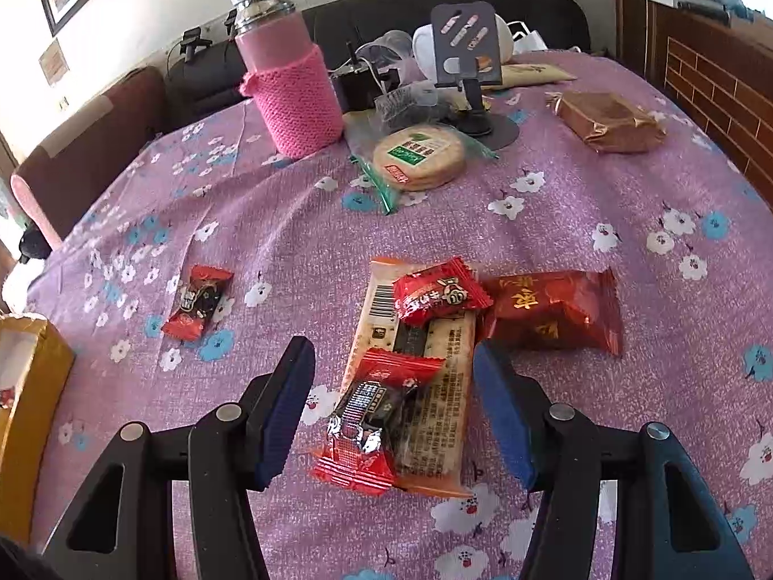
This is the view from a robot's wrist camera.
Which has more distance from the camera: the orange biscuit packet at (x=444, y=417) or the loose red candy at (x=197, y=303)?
loose red candy
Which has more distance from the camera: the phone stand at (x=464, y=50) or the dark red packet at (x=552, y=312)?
phone stand
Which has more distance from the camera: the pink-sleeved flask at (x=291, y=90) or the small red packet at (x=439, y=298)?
pink-sleeved flask
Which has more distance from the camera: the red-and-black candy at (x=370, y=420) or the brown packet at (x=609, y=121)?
brown packet
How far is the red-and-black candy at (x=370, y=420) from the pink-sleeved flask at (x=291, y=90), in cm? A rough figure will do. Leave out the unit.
29
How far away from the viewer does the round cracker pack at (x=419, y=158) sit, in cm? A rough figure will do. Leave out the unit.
27
